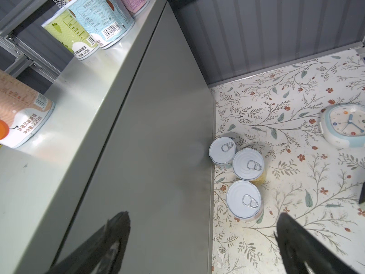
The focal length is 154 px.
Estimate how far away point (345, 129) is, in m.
0.346
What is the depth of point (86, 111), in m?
0.164
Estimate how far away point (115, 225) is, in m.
0.079
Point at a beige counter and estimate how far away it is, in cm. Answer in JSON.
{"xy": [143, 132], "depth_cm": 21.3}
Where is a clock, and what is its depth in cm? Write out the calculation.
Position in the image: (350, 126)
Opposite edges: (348, 104), (351, 147)
Apparent size = √((351 - 348)² + (147 - 104)²) = 43 px
Physical size ≈ 10.2 cm
Depth = focal length · physical size / apparent size = 154 · 10.2 / 43 = 36.5 cm
